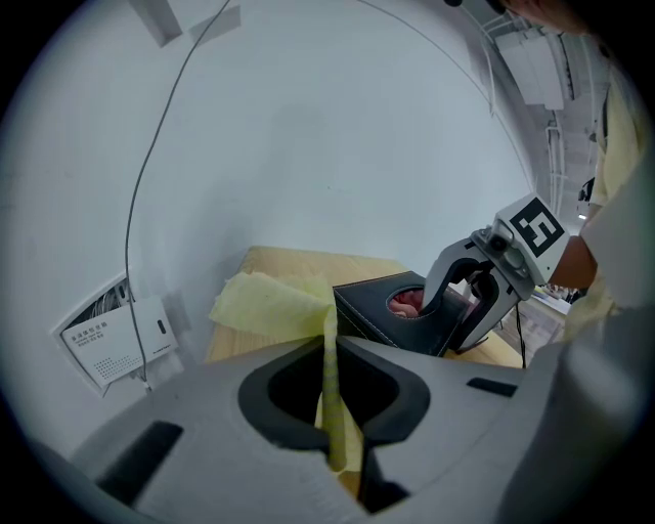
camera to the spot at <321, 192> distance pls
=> 495 millimetres.
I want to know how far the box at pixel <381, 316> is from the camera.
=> 135 millimetres.
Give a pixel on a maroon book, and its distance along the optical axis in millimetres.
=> I don't see the maroon book anywhere in the frame.
